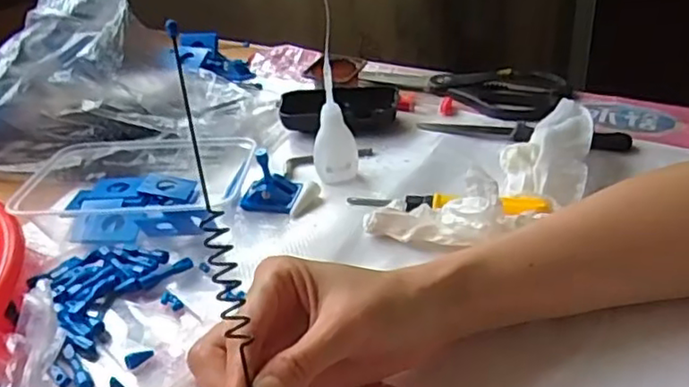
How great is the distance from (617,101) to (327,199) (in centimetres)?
30.6

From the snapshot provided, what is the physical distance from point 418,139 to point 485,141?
59mm

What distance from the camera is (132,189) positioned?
20.55 inches

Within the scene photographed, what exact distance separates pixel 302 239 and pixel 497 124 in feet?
0.760

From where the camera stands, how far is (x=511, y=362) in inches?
14.12

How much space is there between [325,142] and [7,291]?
0.248 metres

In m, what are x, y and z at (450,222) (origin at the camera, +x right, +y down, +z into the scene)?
(0.072, 0.020, 0.441)

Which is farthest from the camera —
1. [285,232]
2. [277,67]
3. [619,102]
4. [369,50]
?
[369,50]

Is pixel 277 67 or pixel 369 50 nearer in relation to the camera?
pixel 277 67

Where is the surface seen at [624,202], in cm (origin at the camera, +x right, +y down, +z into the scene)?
(16.4, 0.5, 38.3)

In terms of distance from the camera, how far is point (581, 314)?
15.05 inches

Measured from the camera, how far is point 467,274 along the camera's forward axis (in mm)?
348

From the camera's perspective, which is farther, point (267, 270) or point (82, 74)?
point (82, 74)

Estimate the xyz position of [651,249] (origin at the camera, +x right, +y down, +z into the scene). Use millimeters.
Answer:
(174, 32, 369)

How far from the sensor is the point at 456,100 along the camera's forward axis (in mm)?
636

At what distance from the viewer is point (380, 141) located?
1.915ft

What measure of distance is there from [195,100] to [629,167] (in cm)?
39.1

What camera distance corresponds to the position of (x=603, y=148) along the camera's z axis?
54.5cm

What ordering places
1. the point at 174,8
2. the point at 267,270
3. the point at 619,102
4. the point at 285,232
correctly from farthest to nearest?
the point at 174,8 > the point at 619,102 > the point at 285,232 > the point at 267,270

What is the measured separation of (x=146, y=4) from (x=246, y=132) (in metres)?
0.729

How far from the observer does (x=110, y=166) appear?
1.811 ft

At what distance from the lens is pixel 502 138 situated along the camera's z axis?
22.62 inches

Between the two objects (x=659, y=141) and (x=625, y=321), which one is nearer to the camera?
(x=625, y=321)
